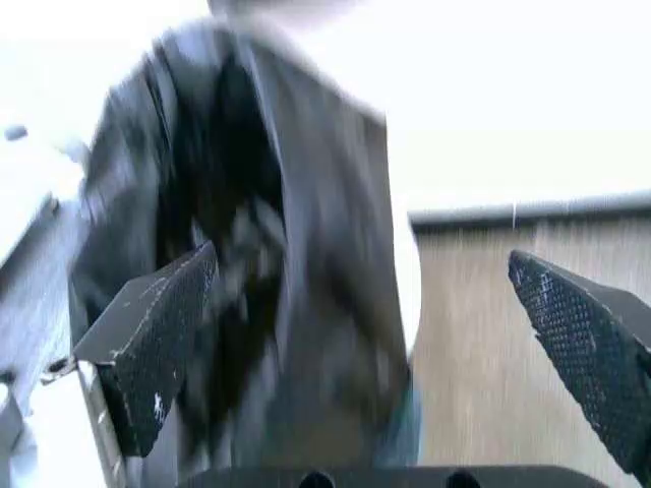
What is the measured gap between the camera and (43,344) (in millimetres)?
827

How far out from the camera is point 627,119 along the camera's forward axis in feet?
1.338

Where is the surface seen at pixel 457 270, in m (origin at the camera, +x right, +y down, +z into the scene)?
(0.249, 0.035, 0.613)

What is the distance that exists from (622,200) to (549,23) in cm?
25.7

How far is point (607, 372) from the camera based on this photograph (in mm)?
77

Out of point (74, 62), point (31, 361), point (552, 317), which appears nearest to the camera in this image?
point (552, 317)

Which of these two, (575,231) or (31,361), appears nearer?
(575,231)

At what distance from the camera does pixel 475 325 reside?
55.0 centimetres

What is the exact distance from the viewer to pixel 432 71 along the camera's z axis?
0.428 meters

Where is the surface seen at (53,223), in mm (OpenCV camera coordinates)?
(-927, -58, 1119)

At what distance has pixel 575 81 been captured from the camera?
39.5 cm

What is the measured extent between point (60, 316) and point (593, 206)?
118.1 centimetres

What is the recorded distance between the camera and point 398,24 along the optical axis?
40.3cm

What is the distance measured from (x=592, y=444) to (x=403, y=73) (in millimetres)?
437

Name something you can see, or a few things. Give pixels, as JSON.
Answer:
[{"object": "bag", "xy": [254, 255]}, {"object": "trash bin", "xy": [411, 296]}]

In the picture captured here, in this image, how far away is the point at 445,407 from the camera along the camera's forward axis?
0.499 metres

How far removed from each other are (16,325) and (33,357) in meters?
0.142
